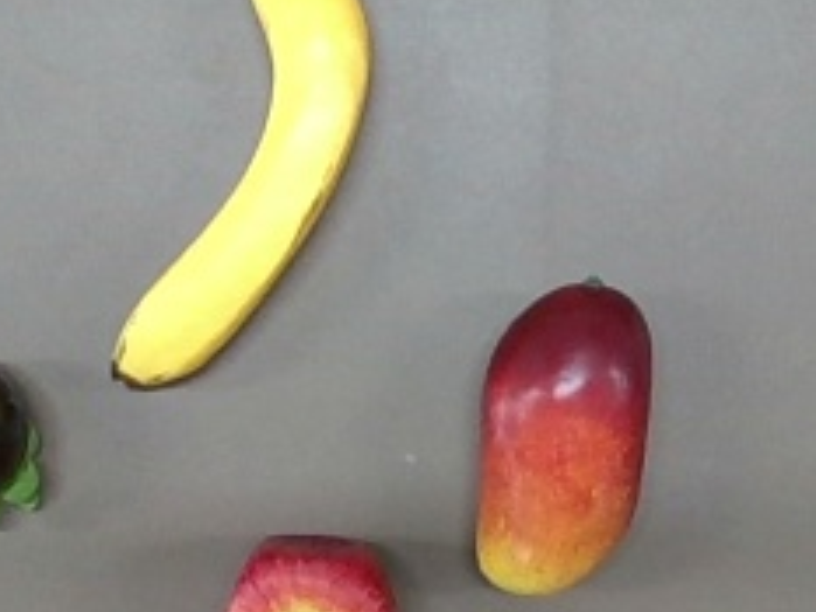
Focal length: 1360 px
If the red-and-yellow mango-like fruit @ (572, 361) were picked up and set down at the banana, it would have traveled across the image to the left.
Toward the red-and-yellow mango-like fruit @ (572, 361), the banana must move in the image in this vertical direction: down.
